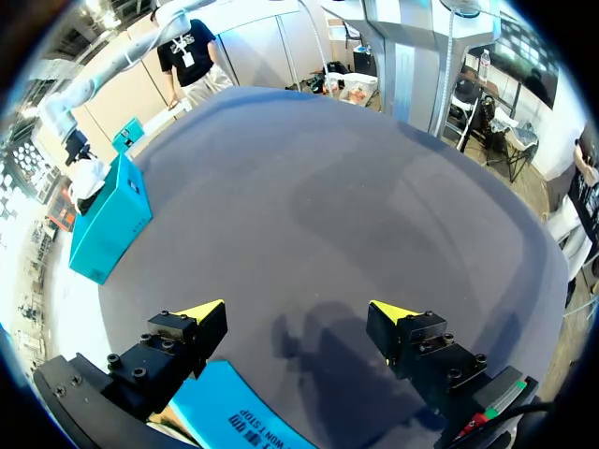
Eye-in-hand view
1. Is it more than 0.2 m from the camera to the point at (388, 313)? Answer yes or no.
No
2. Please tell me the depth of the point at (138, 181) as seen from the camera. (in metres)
0.494 m
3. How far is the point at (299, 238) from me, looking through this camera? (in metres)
0.313 m
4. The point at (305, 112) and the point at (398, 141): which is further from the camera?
The point at (305, 112)
